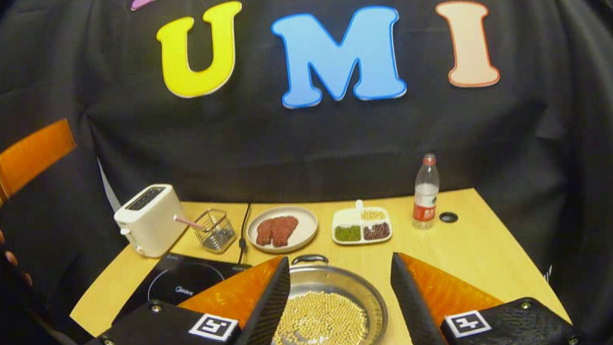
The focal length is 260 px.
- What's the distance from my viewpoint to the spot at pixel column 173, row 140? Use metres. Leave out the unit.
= 0.784
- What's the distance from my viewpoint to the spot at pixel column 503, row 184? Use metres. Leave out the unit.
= 0.667
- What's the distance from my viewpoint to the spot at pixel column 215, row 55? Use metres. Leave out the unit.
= 0.636
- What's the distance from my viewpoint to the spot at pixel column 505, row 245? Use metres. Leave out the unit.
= 0.457
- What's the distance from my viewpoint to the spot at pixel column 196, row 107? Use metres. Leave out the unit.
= 0.717
